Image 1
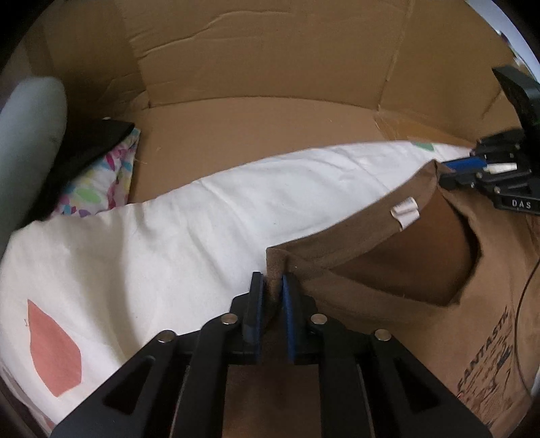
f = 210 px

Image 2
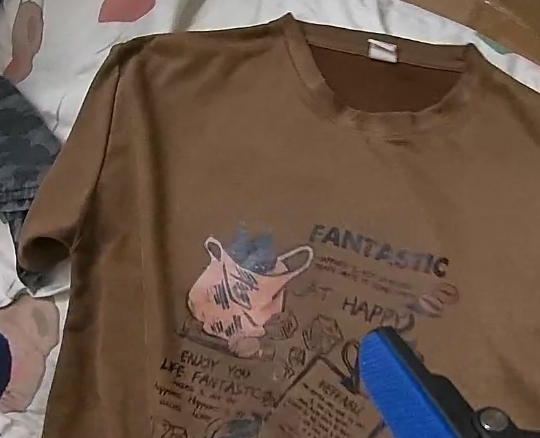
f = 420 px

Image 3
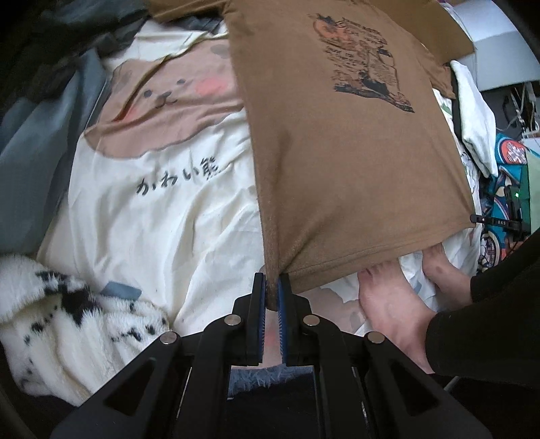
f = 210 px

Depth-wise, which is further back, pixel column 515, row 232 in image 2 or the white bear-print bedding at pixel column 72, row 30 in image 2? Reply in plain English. Of pixel column 515, row 232 in image 2 and the white bear-print bedding at pixel column 72, row 30 in image 2, the more distant from the viewpoint is the white bear-print bedding at pixel column 72, row 30 in image 2.
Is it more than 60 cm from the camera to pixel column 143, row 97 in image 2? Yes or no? No.
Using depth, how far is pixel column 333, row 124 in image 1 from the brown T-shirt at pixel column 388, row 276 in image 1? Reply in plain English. Between pixel column 333, row 124 in image 1 and the brown T-shirt at pixel column 388, row 276 in image 1, the distance is 16.5 cm.
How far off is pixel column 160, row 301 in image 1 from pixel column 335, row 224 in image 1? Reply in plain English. The distance separating pixel column 335, row 224 in image 1 and pixel column 160, row 301 in image 1 is roughly 12.4 cm.
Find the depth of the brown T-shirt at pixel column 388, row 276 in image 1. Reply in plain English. The depth of the brown T-shirt at pixel column 388, row 276 in image 1 is 11.9 cm.
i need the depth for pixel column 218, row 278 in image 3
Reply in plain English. The z-distance from the camera to pixel column 218, row 278 in image 3 is 21.9 cm.
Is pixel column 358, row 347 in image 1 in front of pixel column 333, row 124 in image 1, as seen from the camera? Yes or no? Yes.
